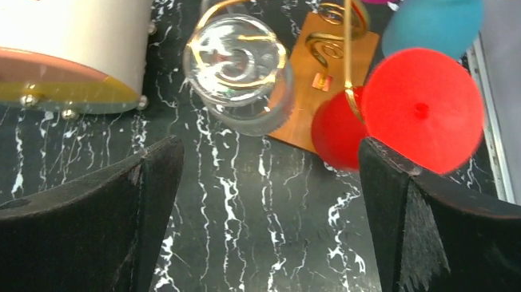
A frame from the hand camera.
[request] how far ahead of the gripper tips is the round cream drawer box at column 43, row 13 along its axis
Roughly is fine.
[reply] 198 mm.
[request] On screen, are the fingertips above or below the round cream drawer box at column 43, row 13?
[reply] In the image, the fingertips are below the round cream drawer box at column 43, row 13.
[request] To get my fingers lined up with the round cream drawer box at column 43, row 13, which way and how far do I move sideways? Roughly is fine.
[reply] About 222 mm to the left, I think.
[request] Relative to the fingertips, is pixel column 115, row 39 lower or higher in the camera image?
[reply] In the camera image, pixel column 115, row 39 appears higher than the fingertips.
